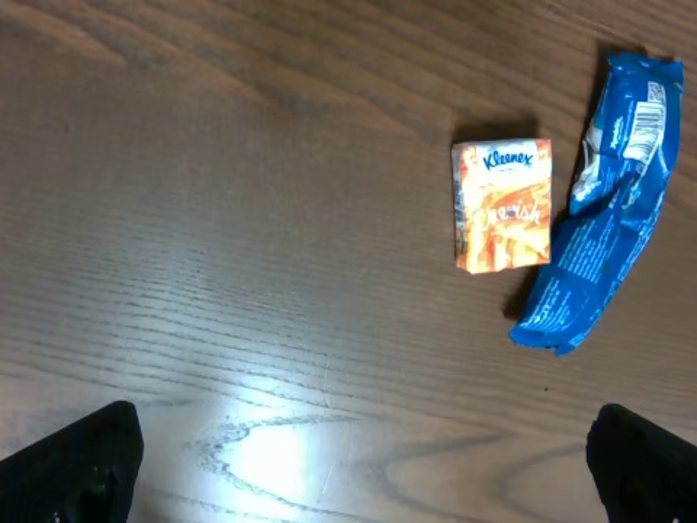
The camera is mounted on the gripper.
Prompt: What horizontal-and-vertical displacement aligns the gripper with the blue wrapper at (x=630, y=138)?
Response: Right by 0.15 m, then up by 0.02 m.

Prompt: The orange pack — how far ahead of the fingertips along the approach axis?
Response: Around 0.18 m.

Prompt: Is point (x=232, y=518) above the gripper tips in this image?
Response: No.

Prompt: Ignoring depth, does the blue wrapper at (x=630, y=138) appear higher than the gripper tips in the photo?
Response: Yes.

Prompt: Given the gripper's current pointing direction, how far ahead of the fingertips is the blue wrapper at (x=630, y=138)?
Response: Around 0.20 m.

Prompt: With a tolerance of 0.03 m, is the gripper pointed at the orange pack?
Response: No.

